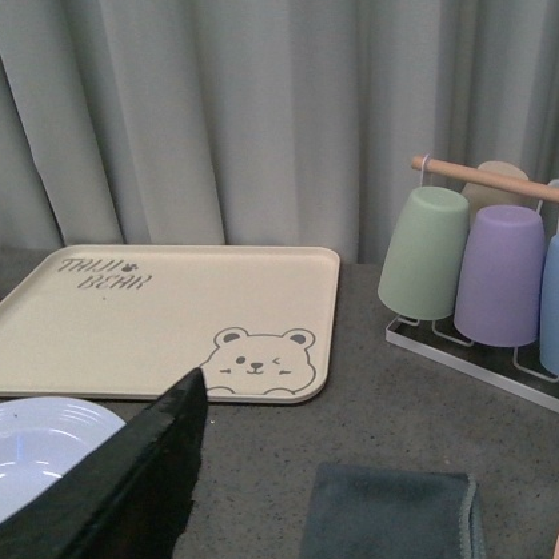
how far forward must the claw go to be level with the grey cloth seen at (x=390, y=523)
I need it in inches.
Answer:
5.9 inches
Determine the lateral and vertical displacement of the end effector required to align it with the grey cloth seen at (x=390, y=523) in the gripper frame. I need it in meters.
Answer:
0.020 meters right and 0.267 meters down
